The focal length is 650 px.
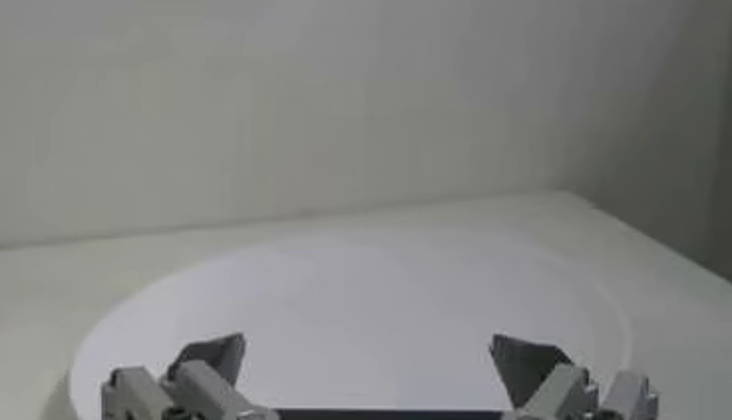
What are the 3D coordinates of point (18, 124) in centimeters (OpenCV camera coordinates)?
(-35.2, -8.7, 64.1)

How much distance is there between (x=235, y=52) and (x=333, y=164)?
0.156m

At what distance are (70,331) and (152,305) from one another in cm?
8.8

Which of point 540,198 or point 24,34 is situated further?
point 540,198

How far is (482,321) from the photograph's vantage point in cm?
43.6

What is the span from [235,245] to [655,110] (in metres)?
0.494

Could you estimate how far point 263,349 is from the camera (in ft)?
1.357

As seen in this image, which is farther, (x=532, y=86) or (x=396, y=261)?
(x=532, y=86)

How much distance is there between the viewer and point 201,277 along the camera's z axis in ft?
1.532

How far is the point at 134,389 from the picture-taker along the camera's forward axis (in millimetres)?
159

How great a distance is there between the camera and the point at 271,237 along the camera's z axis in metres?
0.661

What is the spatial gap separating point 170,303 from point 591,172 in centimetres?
51.8

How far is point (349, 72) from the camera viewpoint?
680 mm

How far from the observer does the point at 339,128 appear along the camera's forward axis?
69.6 centimetres

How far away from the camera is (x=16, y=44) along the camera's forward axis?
0.620m

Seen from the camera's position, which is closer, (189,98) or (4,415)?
(4,415)

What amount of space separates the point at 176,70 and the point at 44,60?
0.128 metres

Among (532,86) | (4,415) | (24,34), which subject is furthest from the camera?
(532,86)

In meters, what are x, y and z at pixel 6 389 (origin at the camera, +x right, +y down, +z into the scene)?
(-0.224, 0.111, 0.397)

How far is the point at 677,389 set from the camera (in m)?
0.356

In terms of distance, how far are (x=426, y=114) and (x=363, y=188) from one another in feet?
0.347

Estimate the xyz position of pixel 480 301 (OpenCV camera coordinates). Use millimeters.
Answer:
(79, 63, 457)

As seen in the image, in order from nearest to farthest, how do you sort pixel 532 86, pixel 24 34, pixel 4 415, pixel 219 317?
pixel 4 415 → pixel 219 317 → pixel 24 34 → pixel 532 86
